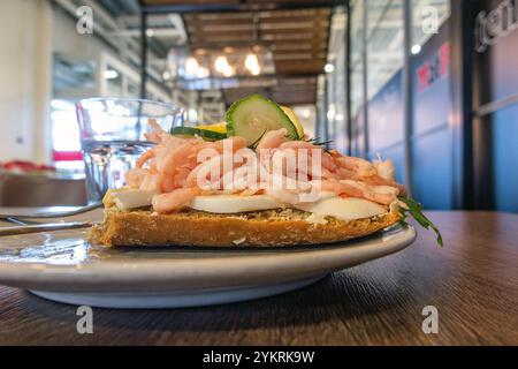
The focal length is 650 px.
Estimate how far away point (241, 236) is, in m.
0.305
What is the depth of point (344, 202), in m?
0.315
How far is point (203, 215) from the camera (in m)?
0.311
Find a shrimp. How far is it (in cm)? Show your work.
Location: (311, 152)
Edges: (284, 142), (336, 165)
Size in the image = √((336 - 284)² + (165 - 142)²) = 57 px
Actual size ≈ 3.1 cm
Distance = focal length × actual size / size in the image = 650 × 3.1 / 57 = 35.4 cm
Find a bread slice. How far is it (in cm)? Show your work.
Location: (231, 228)
Edges: (93, 231), (400, 219)
Size in the image = √((400 - 93)² + (231 - 219)²) = 307 px
Actual size ≈ 14.6 cm
Distance = focal length × actual size / size in the image = 650 × 14.6 / 307 = 30.9 cm
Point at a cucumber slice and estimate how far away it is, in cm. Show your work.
Location: (257, 119)
Edges: (225, 115), (294, 125)
Size in the image = √((294 - 225)² + (125 - 115)²) = 70 px
Actual size ≈ 4.0 cm
Distance = focal length × actual size / size in the image = 650 × 4.0 / 70 = 37.1 cm
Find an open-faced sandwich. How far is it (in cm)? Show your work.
Location: (251, 188)
Edges: (106, 195), (403, 188)
Size in the image = √((403 - 106)² + (195 - 188)²) = 297 px
Actual size ≈ 14.9 cm
Distance = focal length × actual size / size in the image = 650 × 14.9 / 297 = 32.6 cm
